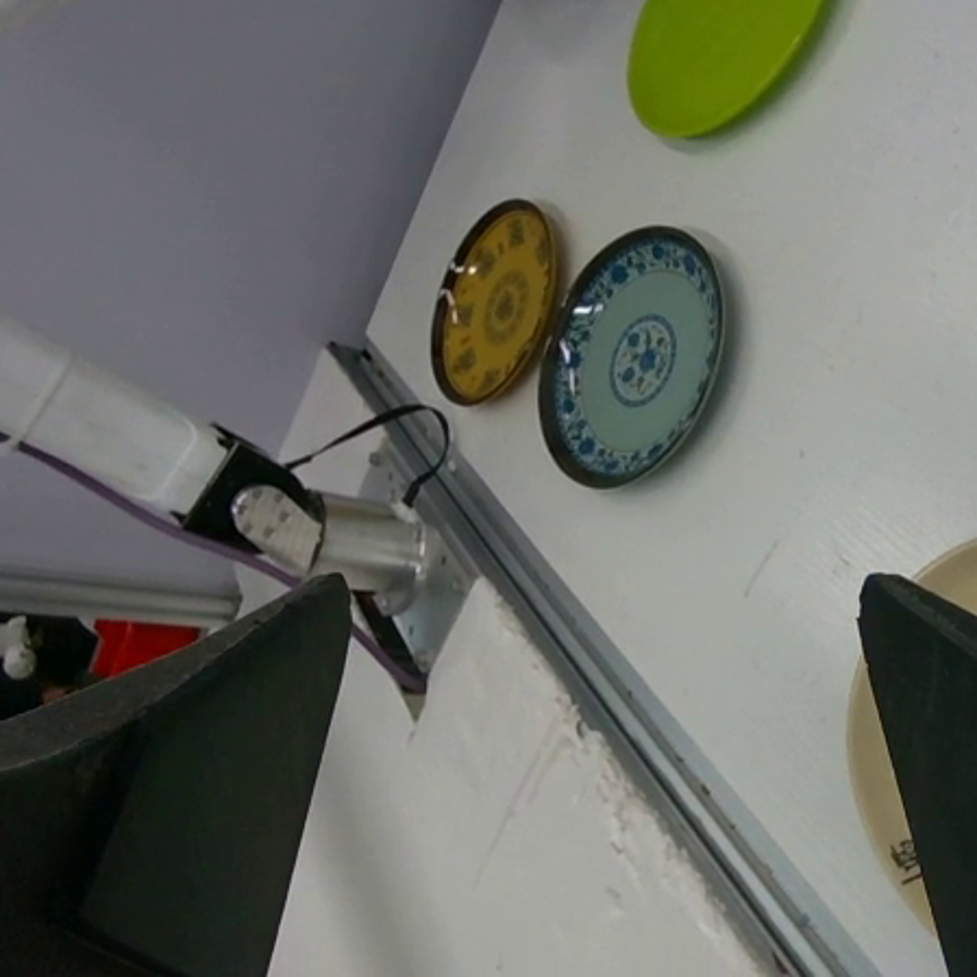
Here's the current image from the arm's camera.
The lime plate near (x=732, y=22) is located 0.432 meters from the end effector's fingertips.
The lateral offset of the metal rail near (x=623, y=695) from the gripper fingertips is 0.009 meters to the right.
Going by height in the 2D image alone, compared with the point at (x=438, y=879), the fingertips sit higher.
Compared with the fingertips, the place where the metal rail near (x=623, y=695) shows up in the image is lower.
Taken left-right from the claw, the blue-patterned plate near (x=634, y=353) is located 0.018 meters to the right.
